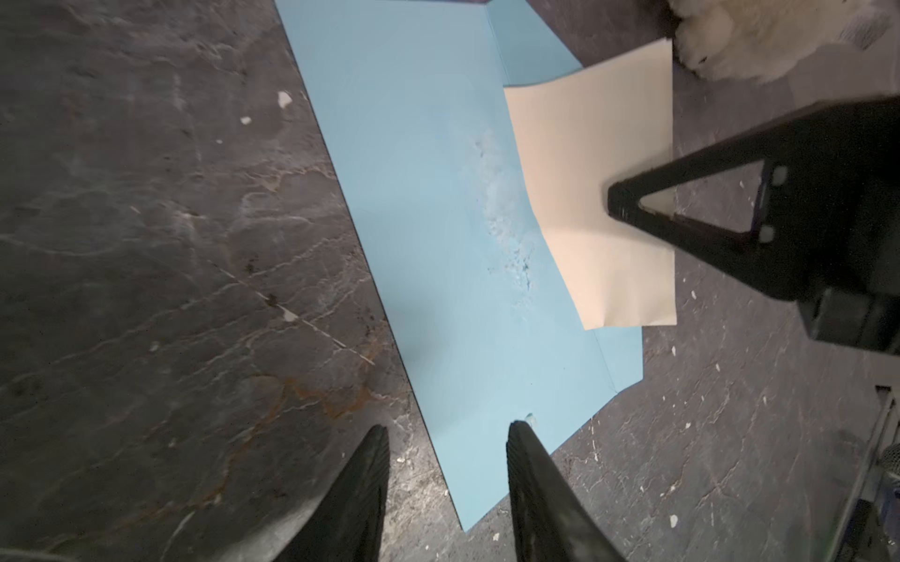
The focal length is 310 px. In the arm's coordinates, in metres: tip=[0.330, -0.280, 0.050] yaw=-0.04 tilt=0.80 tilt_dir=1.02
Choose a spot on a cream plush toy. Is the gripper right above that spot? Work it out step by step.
Cream plush toy: pixel (736, 38)
Where the gripper would land: (404, 419)
Gap right in the image: about 0.260 m
Gap up in the image: about 0.252 m
Image right, in the arm's axes = (cos(yaw), sin(yaw)) = (cos(-0.04), sin(-0.04)) = (0.999, -0.040)
Image up, in the arm's axes = (-sin(yaw), cos(yaw)) = (0.040, 0.999)
Move = gap right * image right + gap up * image up = 0.260 * (0.999, -0.040) + 0.252 * (0.040, 0.999) = (0.270, 0.241) m
Target = tip + move = (0.330, -0.280) + (0.270, 0.241) = (0.600, -0.039) m
Length of the move = sqrt(0.270^2 + 0.241^2) = 0.362 m
Lined up (within 0.02 m)? 0.362 >= 0.02, so no
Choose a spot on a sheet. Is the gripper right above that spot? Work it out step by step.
Sheet: pixel (592, 122)
Where the gripper would land: (404, 419)
Gap right in the image: about 0.086 m
Gap up in the image: about 0.133 m
Image right, in the arm's axes = (cos(yaw), sin(yaw)) = (cos(-0.04), sin(-0.04)) = (0.999, -0.040)
Image up, in the arm's axes = (-sin(yaw), cos(yaw)) = (0.040, 0.999)
Move = gap right * image right + gap up * image up = 0.086 * (0.999, -0.040) + 0.133 * (0.040, 0.999) = (0.091, 0.129) m
Target = tip + move = (0.330, -0.280) + (0.091, 0.129) = (0.421, -0.151) m
Length of the move = sqrt(0.091^2 + 0.129^2) = 0.158 m
Lined up (within 0.02 m)? 0.158 >= 0.02, so no
